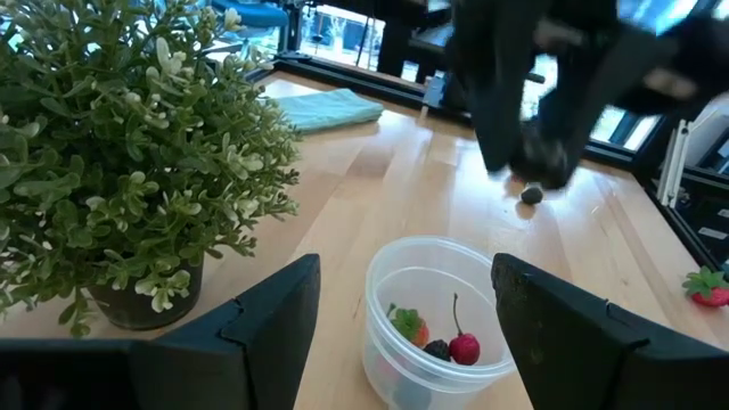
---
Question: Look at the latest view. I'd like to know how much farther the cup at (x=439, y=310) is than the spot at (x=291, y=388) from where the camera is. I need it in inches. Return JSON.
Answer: {"value_in": 8}

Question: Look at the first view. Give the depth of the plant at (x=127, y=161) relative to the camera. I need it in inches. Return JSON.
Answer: {"value_in": 6}

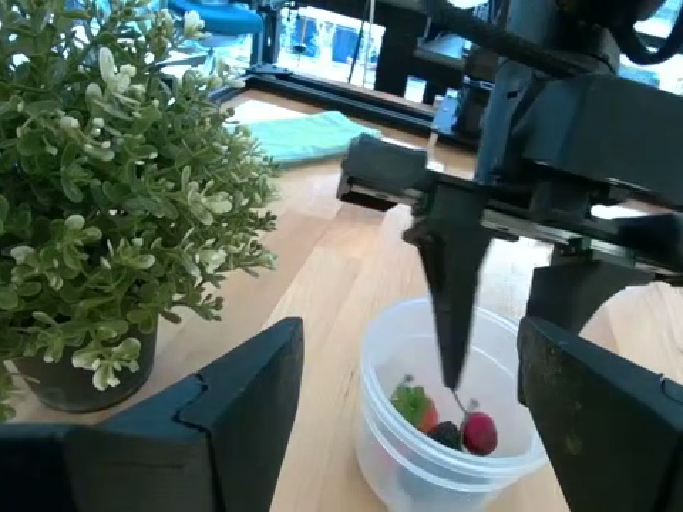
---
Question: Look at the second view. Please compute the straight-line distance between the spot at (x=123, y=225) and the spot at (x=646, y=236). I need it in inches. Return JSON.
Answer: {"value_in": 9}

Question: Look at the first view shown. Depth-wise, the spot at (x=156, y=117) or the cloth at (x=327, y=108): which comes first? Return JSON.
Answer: {"value": "spot at (x=156, y=117)"}

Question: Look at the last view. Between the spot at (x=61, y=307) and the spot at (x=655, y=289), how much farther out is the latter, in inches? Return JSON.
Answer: {"value_in": 12}

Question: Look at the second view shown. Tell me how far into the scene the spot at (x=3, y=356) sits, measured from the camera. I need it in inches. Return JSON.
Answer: {"value_in": 7}

